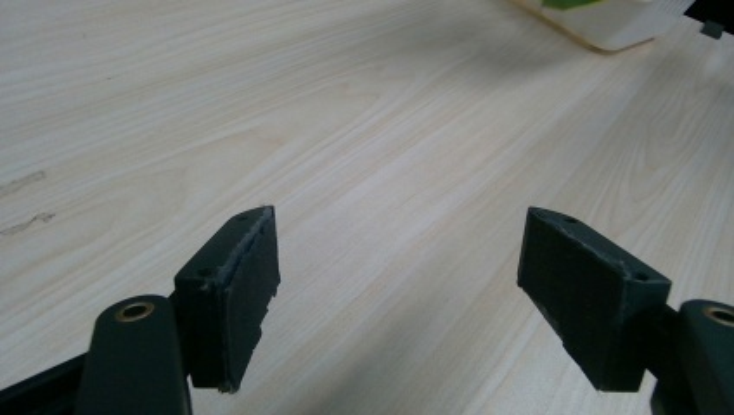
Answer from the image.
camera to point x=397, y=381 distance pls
14.7 centimetres
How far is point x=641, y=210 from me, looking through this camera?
22.9 centimetres
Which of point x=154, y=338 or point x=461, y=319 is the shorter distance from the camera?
Point x=154, y=338
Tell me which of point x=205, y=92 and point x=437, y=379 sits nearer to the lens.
Point x=437, y=379
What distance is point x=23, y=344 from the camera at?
13.5 centimetres
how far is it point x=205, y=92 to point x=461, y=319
19.9 centimetres
